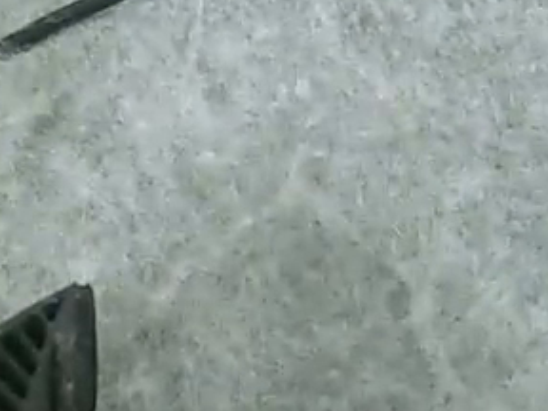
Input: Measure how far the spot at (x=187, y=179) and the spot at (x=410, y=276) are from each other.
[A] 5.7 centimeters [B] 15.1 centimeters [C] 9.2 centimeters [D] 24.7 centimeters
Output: A
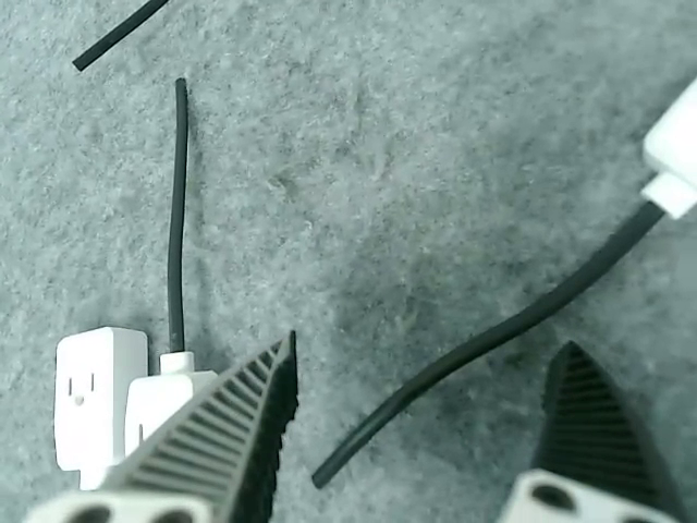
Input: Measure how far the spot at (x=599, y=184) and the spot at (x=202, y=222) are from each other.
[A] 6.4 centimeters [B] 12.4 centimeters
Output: B
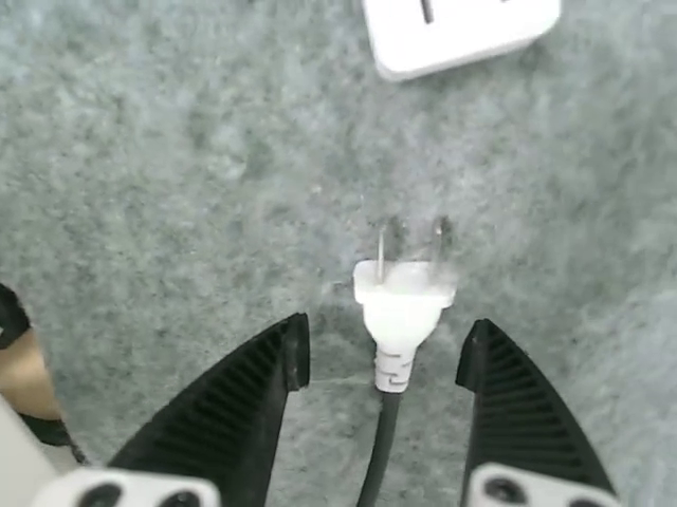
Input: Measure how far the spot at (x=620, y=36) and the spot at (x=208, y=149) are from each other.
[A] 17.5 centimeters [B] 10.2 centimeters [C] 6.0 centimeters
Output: B
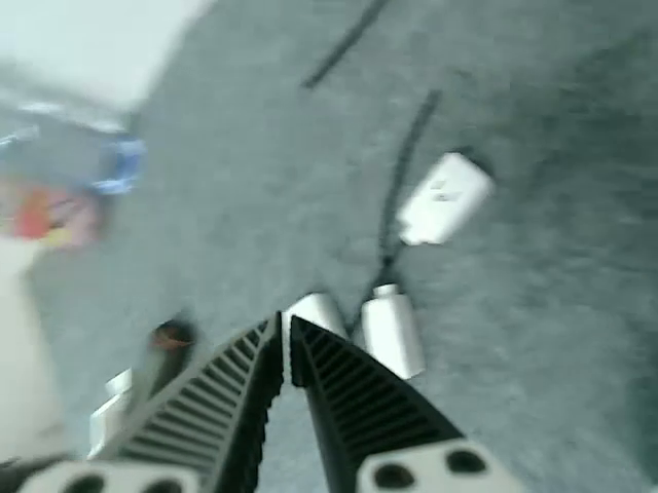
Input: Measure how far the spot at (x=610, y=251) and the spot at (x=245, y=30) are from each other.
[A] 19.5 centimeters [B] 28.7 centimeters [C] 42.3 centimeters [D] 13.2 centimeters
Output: B
